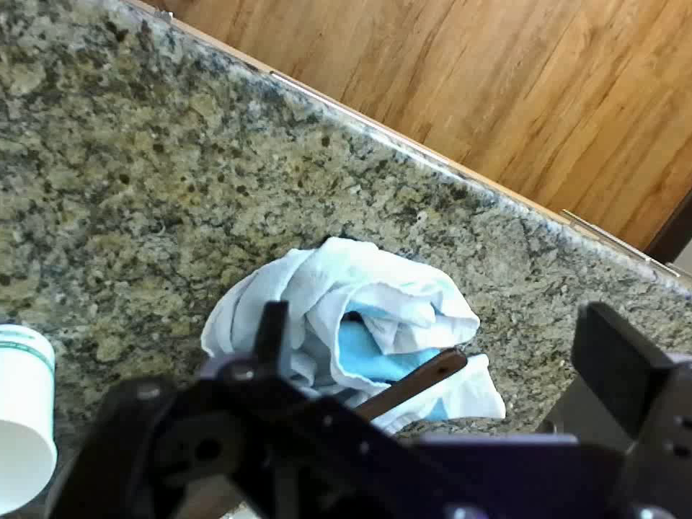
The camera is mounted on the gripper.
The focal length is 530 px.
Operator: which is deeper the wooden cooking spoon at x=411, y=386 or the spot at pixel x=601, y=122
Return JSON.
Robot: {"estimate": "spot at pixel x=601, y=122"}
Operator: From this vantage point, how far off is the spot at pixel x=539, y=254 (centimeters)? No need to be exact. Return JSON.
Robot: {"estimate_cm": 54}
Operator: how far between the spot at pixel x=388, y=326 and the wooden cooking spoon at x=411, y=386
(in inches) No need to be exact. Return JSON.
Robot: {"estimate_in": 3}
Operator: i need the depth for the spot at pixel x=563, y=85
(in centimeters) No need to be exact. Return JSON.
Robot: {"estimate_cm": 158}
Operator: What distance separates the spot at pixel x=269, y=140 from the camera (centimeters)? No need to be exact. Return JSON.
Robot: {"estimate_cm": 38}
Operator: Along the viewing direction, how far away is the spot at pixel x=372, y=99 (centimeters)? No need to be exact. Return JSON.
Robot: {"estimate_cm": 141}
